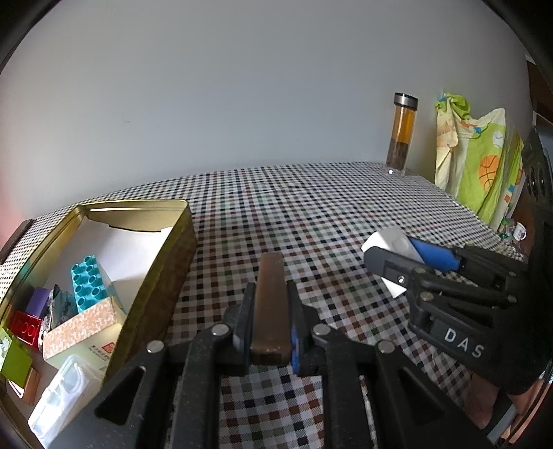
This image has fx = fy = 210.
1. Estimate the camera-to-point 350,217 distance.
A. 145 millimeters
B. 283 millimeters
B. 283 millimeters
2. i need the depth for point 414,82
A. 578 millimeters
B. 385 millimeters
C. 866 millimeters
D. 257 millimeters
B. 385 millimeters
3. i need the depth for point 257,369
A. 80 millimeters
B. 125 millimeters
B. 125 millimeters
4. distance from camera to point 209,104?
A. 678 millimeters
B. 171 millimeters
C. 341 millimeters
C. 341 millimeters
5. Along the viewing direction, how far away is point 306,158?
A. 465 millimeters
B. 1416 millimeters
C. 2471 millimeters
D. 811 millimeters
A. 465 millimeters
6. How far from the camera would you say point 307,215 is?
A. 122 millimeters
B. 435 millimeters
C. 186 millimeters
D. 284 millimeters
D. 284 millimeters
